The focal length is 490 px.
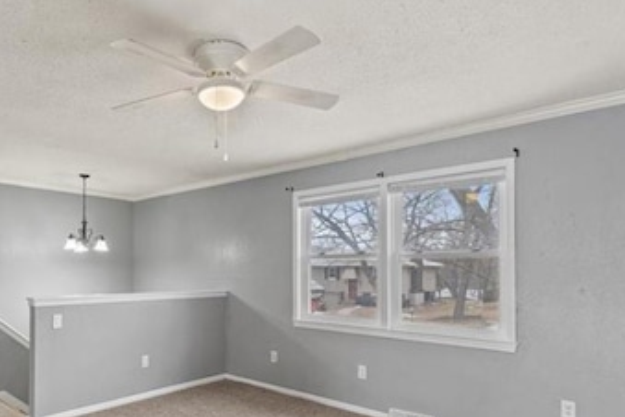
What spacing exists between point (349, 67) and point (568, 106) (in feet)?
5.48

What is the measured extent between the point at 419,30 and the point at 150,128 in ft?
7.20

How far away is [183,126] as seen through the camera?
12.5 ft

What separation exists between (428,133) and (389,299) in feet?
4.64

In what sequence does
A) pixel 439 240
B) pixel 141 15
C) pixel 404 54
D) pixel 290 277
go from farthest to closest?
pixel 290 277, pixel 439 240, pixel 404 54, pixel 141 15

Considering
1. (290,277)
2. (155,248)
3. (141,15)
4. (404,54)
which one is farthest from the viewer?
(155,248)

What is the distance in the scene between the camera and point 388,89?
10.5 feet

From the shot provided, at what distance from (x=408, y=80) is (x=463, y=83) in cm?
35

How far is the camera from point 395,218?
4454mm

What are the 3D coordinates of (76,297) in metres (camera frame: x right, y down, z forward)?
(-2.13, 0.80, 4.01)

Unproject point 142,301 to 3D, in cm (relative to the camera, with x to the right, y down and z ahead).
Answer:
(-173, 95, 463)

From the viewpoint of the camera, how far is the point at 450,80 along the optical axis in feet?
10.2

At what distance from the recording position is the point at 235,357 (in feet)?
17.7

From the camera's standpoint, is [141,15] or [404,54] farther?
[404,54]

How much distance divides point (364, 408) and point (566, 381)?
164 centimetres

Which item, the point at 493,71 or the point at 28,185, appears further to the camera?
the point at 28,185

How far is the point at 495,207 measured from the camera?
399 centimetres

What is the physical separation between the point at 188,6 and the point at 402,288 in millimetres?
3041

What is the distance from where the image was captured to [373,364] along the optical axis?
4342 millimetres

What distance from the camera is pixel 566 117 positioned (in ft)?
12.1

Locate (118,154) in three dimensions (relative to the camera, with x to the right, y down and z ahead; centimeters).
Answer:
(-188, -51, 453)

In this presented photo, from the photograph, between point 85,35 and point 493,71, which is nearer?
point 85,35

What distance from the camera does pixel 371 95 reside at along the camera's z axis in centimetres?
329
